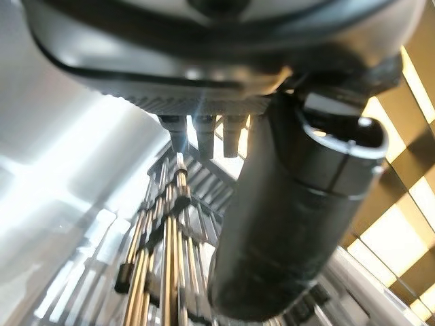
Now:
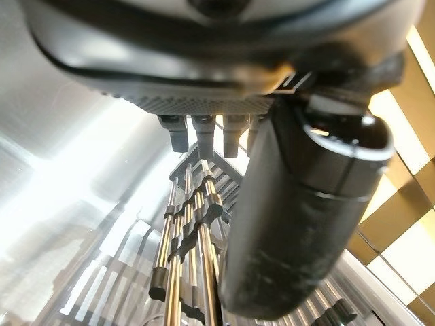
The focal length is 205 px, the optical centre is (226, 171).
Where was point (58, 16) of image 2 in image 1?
on the gripper
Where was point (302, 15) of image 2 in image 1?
on the gripper
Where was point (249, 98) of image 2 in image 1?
on the gripper
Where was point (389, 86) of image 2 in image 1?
on the gripper
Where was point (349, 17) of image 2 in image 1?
on the gripper
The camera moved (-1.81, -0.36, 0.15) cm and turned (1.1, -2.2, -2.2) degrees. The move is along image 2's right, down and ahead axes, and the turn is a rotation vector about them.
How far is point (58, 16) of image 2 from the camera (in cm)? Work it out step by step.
Match in image 1: it moves with the camera, so can't triangulate
Estimated depth ≈ 4.2 cm
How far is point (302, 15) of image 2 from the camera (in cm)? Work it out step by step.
Match in image 1: it moves with the camera, so can't triangulate
Estimated depth ≈ 4.0 cm
